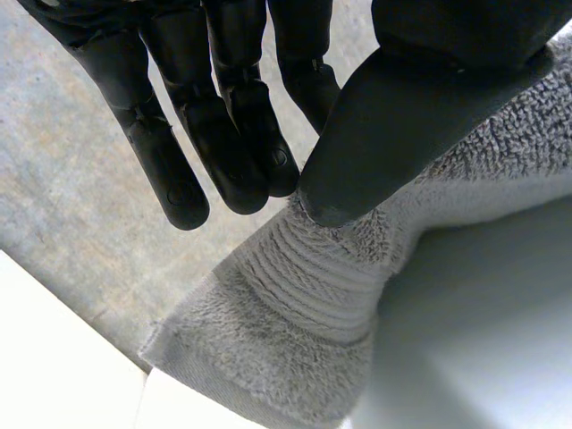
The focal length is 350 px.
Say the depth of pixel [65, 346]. About 53.1 centimetres from the camera.
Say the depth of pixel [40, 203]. About 57.9 centimetres from the camera.
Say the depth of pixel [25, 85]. About 54.6 centimetres from the camera.
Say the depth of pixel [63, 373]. About 49.0 centimetres from the camera.
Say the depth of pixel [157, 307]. About 65.0 centimetres from the camera.
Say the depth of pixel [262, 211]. About 66.7 centimetres from the camera.
